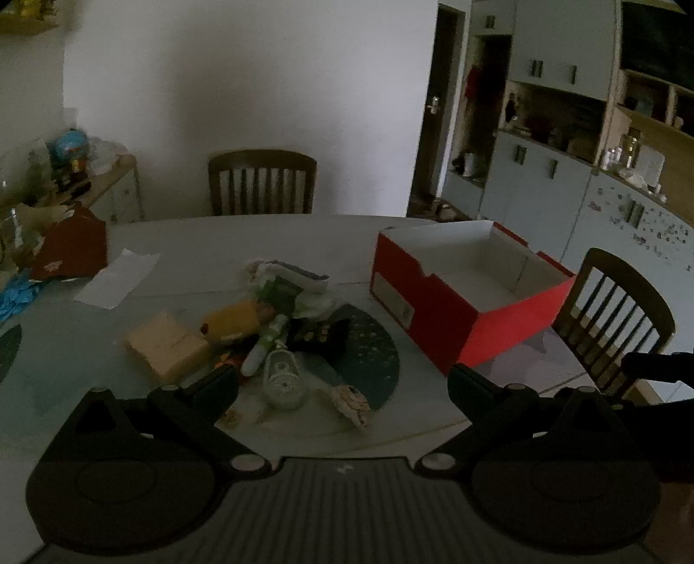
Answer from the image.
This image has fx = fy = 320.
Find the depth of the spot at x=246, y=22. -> Around 0.901 m.
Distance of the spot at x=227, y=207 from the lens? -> Around 1.325 m.
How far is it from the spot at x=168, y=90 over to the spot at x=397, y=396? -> Around 1.331 m.
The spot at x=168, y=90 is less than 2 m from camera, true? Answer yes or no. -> Yes.
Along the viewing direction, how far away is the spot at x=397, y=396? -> Around 0.366 m.
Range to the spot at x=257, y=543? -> Around 0.038 m.
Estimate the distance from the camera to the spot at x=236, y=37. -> Around 0.927 m.
